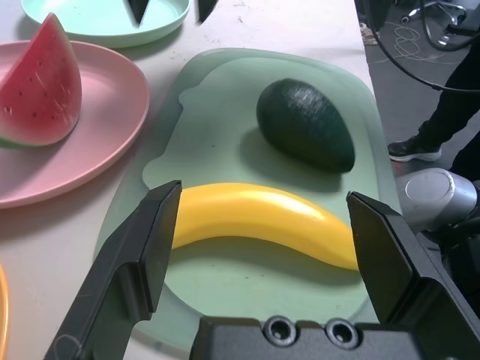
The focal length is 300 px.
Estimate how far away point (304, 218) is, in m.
0.17
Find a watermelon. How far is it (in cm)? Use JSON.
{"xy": [40, 89], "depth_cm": 19.4}
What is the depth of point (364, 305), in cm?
17.3
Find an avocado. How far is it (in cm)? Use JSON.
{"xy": [301, 123], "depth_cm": 20.6}
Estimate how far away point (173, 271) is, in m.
0.18
